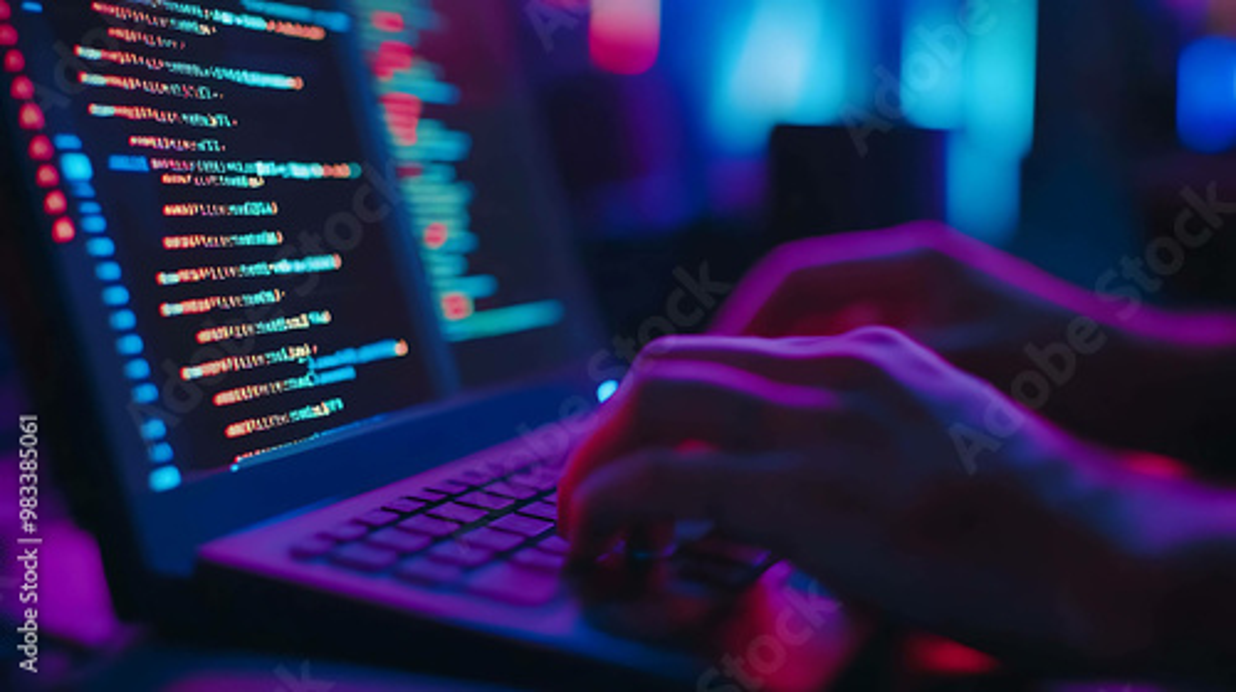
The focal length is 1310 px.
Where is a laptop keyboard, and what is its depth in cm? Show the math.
Location: (488, 540)
Opposite edges: (295, 544), (770, 559)
Size in the image = √((770 − 295)² + (559 − 544)²) = 475 px
Physical size ≈ 19.5 cm
Distance = focal length × physical size ÷ size in the image = 1310 × 19.5 ÷ 475 = 53.8 cm
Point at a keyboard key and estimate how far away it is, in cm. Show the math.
Location: (515, 584)
Opposite edges: (468, 582), (557, 589)
Size in the image = √((557 − 468)² + (589 − 582)²) = 89 px
Physical size ≈ 3.4 cm
Distance = focal length × physical size ÷ size in the image = 1310 × 3.4 ÷ 89 = 50.0 cm
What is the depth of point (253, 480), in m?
0.597
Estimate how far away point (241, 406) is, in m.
0.606
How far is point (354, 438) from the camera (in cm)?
66.0
